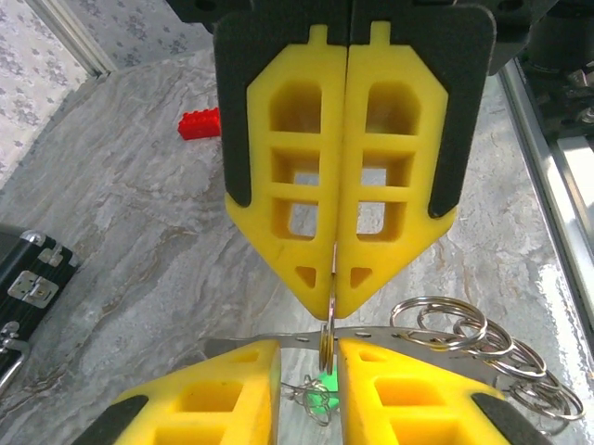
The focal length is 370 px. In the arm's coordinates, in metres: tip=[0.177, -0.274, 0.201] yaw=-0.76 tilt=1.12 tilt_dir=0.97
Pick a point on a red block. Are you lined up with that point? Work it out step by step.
Red block: pixel (199, 124)
Where the gripper would land if it went straight down: (398, 440)
Offset right in the picture ≈ -0.195 m
Offset up in the picture ≈ 0.357 m
Picture right, in the arm's axes = (cos(yaw), sin(yaw)) = (cos(-0.76), sin(-0.76)) = (0.725, -0.689)
Picture up, in the arm's axes = (-sin(yaw), cos(yaw)) = (0.689, 0.725)
Move = offset right × picture right + offset up × picture up = -0.195 × (0.725, -0.689) + 0.357 × (0.689, 0.725) = (0.105, 0.393) m
Goal = tip + move = (0.177, -0.274) + (0.105, 0.393) = (0.282, 0.119) m
Distance to move = √(0.105² + 0.393²) = 0.407 m
Lined up (within 0.02 m)? 0.407 ≥ 0.02, so no
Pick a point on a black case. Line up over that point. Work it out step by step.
Black case: pixel (38, 266)
Where the gripper would land if it went straight down: (398, 440)
Offset right in the picture ≈ -0.326 m
Offset up in the picture ≈ 0.155 m
Picture right, in the arm's axes = (cos(yaw), sin(yaw)) = (cos(-0.76), sin(-0.76)) = (0.725, -0.689)
Picture up, in the arm's axes = (-sin(yaw), cos(yaw)) = (0.689, 0.725)
Move = offset right × picture right + offset up × picture up = -0.326 × (0.725, -0.689) + 0.155 × (0.689, 0.725) = (-0.130, 0.337) m
Goal = tip + move = (0.177, -0.274) + (-0.130, 0.337) = (0.047, 0.063) m
Distance to move = √((-0.130)² + 0.337²) = 0.361 m
Lined up to begin with (within 0.02 m)? 0.361 ≥ 0.02, so no
